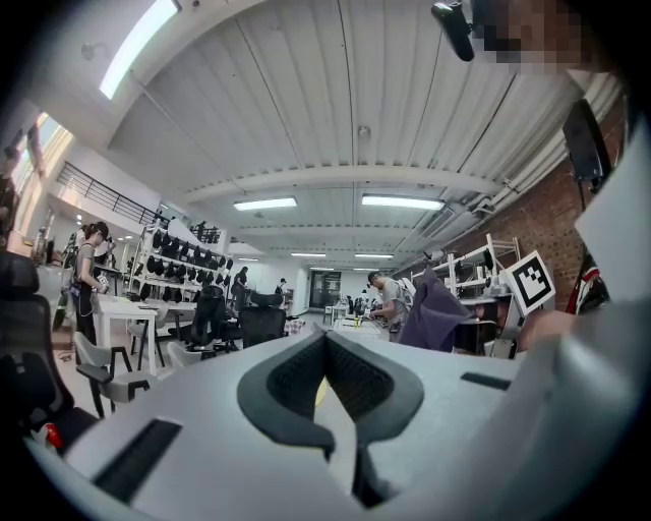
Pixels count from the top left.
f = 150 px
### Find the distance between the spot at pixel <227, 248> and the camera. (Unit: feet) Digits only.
12.9

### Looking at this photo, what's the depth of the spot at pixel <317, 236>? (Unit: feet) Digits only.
14.3

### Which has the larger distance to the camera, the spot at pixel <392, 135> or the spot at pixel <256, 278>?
spot at pixel <256, 278>

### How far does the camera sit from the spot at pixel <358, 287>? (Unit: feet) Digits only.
17.5

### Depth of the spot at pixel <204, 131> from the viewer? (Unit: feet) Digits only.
4.3

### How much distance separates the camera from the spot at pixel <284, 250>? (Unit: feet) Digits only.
16.5

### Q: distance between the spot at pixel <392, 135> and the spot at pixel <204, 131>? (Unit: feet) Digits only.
7.4

